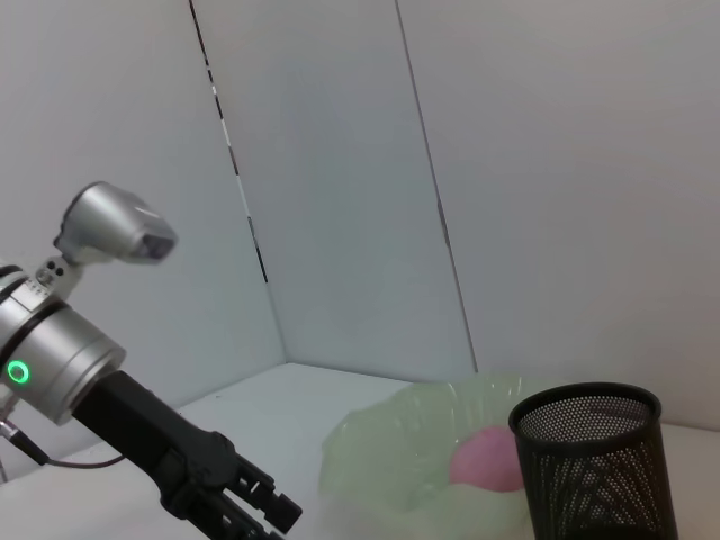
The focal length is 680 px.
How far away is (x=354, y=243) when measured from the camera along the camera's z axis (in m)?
0.819

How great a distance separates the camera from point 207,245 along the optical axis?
974 millimetres

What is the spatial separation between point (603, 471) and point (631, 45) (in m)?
0.305

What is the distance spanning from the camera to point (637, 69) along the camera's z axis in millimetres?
493

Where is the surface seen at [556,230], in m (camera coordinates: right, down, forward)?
(0.162, -0.036, 0.587)

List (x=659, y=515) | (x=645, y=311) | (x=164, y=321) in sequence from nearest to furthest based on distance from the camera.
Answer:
(x=659, y=515), (x=645, y=311), (x=164, y=321)

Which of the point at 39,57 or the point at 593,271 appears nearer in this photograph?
the point at 593,271

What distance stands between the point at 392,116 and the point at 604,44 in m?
0.247

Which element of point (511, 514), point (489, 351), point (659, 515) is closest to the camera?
point (659, 515)

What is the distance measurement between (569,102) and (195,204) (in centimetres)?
58.2

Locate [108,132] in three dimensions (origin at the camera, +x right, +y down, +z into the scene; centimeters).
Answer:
(-33.6, -18.1, 89.0)

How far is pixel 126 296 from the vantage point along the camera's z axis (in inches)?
35.87

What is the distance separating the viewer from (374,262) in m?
0.803

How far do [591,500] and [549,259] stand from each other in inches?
10.89

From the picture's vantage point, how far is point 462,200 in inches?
26.02

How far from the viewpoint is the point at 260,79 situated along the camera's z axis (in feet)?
2.851

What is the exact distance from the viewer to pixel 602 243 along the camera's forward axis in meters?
0.556

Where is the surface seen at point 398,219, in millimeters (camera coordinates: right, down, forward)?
(34, -57, 743)

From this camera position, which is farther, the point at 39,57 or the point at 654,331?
the point at 39,57

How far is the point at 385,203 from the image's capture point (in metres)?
0.752

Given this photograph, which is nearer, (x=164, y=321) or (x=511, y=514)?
(x=511, y=514)

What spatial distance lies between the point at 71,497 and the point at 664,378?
0.602 metres

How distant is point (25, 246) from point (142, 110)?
0.231 m
